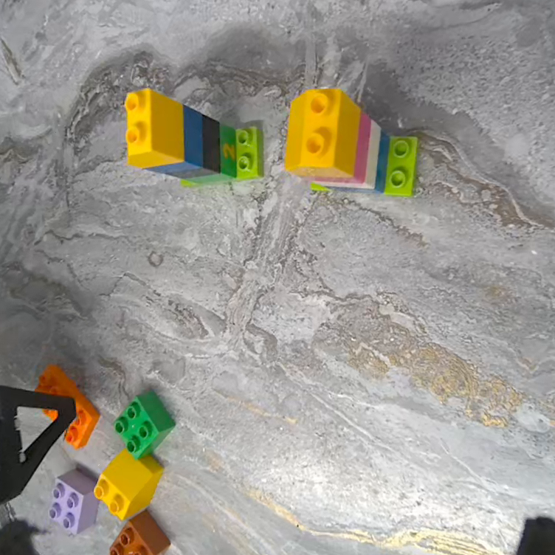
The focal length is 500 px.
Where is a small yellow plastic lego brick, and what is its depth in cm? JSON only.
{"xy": [126, 484], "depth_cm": 36.0}
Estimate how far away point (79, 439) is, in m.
0.40
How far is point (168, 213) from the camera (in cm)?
37.5
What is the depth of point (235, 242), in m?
0.35
